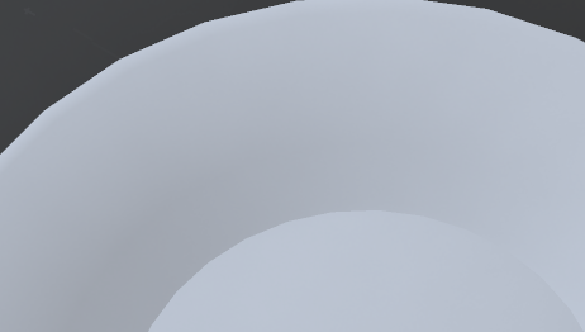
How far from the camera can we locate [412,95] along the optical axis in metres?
0.143

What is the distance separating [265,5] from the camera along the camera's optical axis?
159 millimetres

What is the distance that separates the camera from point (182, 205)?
0.515 ft

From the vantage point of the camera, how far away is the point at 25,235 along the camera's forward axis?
153mm

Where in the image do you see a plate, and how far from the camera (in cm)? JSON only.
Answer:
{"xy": [371, 278], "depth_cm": 16.0}

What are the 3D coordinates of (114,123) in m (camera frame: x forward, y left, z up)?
(0.146, 0.037, 0.009)

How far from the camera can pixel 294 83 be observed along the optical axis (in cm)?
14.4

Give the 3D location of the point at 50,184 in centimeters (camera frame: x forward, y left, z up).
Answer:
(14.9, 5.2, -0.4)

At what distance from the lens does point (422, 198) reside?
6.11 inches

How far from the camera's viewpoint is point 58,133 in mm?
145

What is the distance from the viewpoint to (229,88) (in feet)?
0.474
